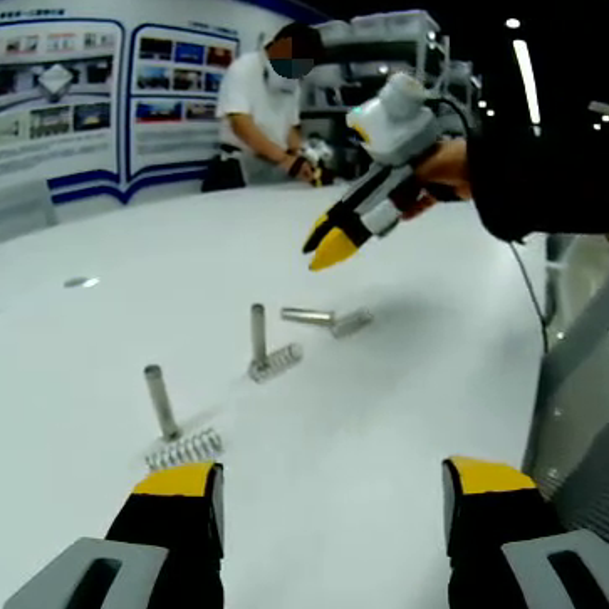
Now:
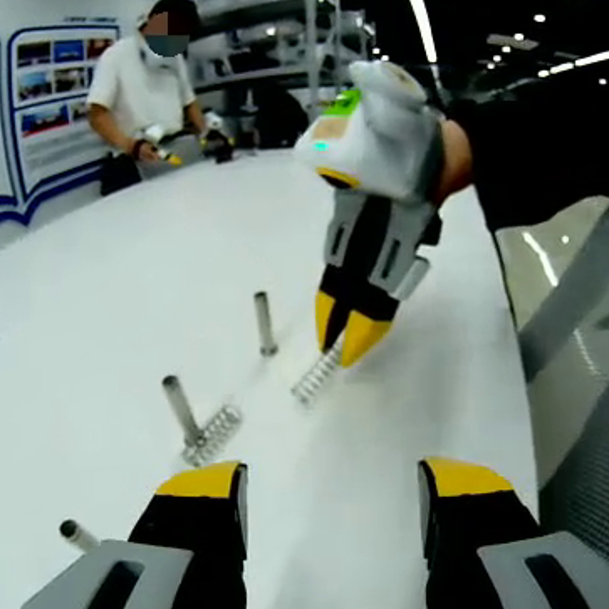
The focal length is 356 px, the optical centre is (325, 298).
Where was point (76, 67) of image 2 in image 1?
[194, 70]
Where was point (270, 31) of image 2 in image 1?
[383, 69]
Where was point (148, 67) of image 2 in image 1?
[269, 87]
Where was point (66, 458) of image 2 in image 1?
[145, 358]
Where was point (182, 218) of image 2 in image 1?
[279, 222]
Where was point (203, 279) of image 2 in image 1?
[291, 267]
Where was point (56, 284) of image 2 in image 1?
[158, 247]
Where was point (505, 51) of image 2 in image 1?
[605, 120]
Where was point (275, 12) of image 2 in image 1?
[389, 52]
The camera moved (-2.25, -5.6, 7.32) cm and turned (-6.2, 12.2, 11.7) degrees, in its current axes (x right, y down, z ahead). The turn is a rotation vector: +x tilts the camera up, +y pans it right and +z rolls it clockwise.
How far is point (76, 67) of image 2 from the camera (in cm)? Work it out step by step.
Same point in image 1: (194, 70)
Lens distortion: too large to triangulate
Estimated depth ~ 154.8 cm
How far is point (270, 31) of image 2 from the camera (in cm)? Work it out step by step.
Same point in image 1: (383, 69)
Lens distortion: too large to triangulate
Estimated depth ~ 244.8 cm
